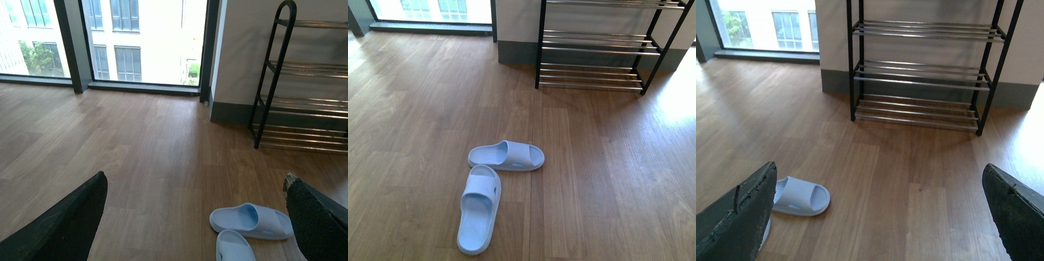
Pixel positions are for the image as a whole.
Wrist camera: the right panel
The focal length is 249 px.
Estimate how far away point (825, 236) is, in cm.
62.2
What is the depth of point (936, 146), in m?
0.900
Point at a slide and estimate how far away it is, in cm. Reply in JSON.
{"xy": [800, 196], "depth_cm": 66.6}
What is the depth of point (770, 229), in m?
0.643
